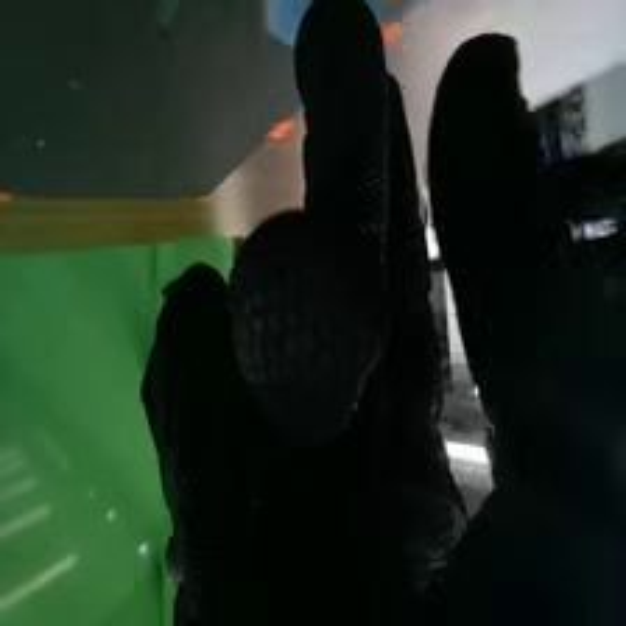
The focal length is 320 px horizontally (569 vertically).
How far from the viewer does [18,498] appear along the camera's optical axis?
884 mm

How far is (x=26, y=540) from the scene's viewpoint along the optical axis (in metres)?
0.89

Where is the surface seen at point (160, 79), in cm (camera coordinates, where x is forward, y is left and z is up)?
(15.5, 7.7, 6.4)

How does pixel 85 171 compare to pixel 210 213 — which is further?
pixel 210 213

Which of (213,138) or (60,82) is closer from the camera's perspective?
(60,82)

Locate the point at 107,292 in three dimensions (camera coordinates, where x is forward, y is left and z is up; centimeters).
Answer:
(110.6, 73.6, 3.7)

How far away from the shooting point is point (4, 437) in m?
0.86

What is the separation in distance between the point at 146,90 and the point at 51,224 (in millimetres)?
159

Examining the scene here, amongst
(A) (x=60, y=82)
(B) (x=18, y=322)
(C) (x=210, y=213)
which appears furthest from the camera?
(B) (x=18, y=322)

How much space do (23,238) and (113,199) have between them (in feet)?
0.29

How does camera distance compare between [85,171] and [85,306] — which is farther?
[85,306]

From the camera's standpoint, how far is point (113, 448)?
109.3 cm

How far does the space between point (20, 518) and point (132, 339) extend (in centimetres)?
41.8

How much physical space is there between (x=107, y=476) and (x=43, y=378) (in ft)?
0.87

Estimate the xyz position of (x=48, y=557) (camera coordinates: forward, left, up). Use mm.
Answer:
(929, 792, -412)

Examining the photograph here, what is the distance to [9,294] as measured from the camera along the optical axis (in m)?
0.89

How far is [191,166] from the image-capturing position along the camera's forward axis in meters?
0.23

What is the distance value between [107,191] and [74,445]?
1029 mm

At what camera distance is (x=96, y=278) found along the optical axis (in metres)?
1.08

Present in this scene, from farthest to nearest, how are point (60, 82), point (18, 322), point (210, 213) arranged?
point (18, 322) → point (210, 213) → point (60, 82)

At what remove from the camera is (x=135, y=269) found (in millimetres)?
1183

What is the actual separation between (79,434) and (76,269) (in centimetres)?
30.4

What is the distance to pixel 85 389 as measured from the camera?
1.03m
